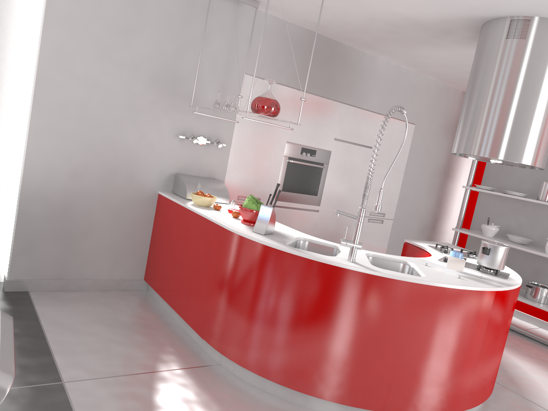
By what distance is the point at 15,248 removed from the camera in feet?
11.6

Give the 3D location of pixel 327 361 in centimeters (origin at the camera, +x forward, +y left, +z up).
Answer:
(266, -30, -88)

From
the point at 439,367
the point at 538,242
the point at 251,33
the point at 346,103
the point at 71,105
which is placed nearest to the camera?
the point at 439,367

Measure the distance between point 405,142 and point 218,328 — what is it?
3.56m

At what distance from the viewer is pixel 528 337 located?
5011 mm

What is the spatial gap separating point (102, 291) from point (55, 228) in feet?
2.14

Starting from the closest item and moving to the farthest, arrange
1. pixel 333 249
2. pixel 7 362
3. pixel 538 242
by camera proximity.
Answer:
pixel 7 362
pixel 333 249
pixel 538 242

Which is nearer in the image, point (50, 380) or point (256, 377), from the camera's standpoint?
point (50, 380)

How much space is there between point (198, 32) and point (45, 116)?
1400mm

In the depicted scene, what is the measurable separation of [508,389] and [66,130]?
151 inches

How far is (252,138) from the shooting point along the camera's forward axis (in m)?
4.45

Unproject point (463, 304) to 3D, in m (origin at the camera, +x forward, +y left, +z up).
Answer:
(2.69, -1.08, -0.56)

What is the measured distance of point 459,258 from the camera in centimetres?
296

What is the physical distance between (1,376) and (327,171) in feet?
14.0

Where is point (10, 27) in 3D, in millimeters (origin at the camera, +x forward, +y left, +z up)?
(3398, 1883, 1278)

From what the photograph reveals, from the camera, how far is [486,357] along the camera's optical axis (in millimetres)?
2908

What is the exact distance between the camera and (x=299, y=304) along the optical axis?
2.69 meters

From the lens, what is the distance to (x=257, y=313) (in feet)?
9.26

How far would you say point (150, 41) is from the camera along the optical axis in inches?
148

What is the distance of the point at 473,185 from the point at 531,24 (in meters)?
3.53

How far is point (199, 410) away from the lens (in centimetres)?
251

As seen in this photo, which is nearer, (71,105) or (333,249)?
(333,249)

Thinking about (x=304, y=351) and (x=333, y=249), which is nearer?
(x=304, y=351)
